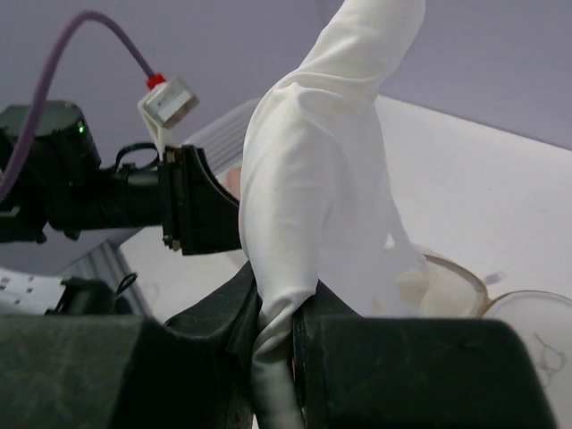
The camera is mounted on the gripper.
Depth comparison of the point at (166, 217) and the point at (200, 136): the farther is the point at (200, 136).
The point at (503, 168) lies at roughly 60 centimeters from the camera.
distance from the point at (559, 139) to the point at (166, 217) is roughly 63 centimeters
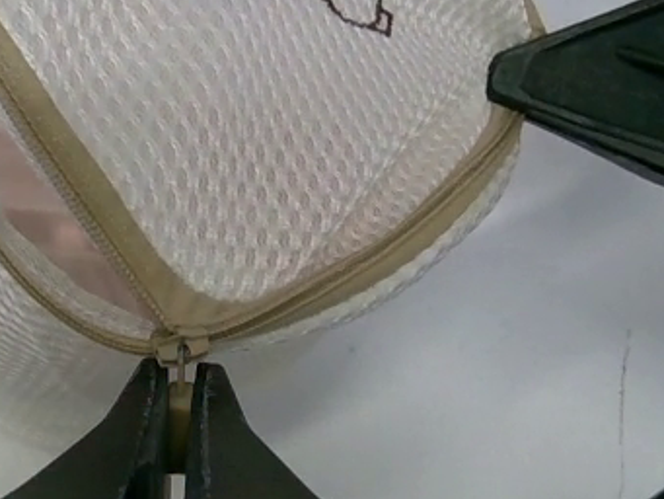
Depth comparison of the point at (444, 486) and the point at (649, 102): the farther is the point at (444, 486).
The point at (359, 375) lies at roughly 37 centimeters from the camera.
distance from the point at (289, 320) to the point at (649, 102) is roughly 14 centimeters
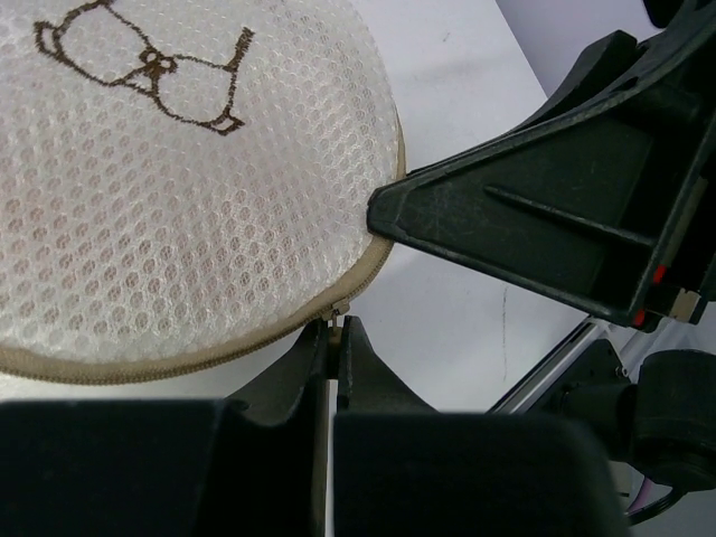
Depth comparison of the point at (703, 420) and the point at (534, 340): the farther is the point at (534, 340).
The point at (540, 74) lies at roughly 57 centimeters from the camera.
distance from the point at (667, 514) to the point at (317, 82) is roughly 55 centimeters
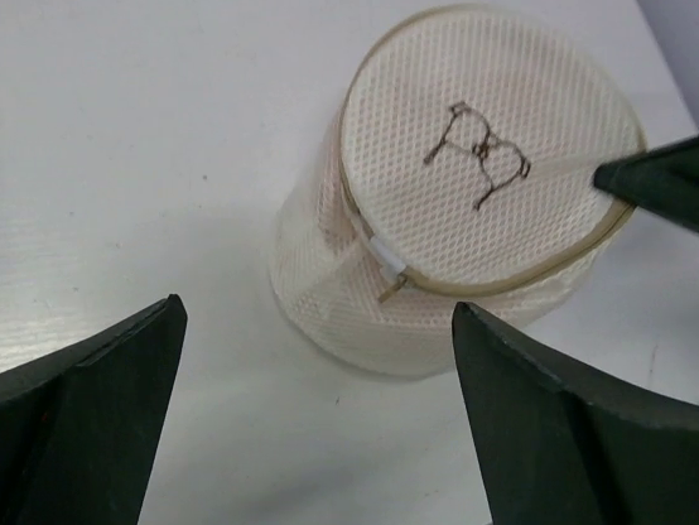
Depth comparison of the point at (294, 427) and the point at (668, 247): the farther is the point at (668, 247).
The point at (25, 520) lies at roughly 8 centimeters from the camera.
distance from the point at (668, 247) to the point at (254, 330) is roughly 44 centimeters
